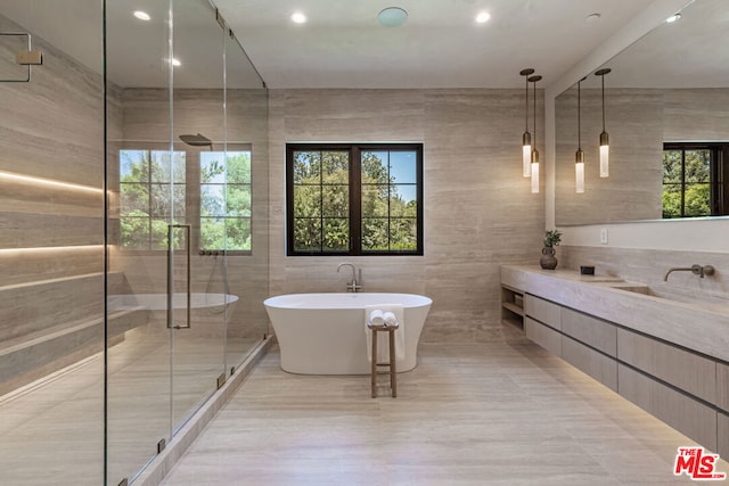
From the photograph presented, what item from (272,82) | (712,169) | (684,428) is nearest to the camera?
(684,428)

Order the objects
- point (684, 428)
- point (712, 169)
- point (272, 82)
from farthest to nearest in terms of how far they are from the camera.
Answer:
point (272, 82)
point (712, 169)
point (684, 428)

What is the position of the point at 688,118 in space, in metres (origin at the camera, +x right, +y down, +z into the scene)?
(1.98, -0.76, 2.33)

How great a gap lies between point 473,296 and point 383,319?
150cm

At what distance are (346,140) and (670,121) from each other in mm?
2661

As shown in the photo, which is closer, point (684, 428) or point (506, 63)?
point (684, 428)

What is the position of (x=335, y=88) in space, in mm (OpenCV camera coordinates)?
(-301, -1603, 3945)

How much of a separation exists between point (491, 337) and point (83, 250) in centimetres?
361

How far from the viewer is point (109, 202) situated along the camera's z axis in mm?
1569

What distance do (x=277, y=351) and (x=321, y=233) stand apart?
1.28 meters

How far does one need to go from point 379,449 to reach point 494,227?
104 inches

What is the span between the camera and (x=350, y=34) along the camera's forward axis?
9.71ft

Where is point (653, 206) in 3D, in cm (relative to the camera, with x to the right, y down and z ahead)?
(199, -25, 262)

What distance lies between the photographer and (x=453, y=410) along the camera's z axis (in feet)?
8.38

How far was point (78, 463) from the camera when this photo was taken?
5.58 feet

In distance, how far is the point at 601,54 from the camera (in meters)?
3.11

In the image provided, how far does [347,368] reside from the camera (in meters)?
3.17

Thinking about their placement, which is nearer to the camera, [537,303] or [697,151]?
[697,151]

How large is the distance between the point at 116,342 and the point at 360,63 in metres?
2.90

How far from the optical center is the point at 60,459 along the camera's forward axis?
176 cm

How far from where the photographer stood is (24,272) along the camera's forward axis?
2107mm

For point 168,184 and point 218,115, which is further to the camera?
point 218,115

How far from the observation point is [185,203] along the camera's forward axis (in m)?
2.17
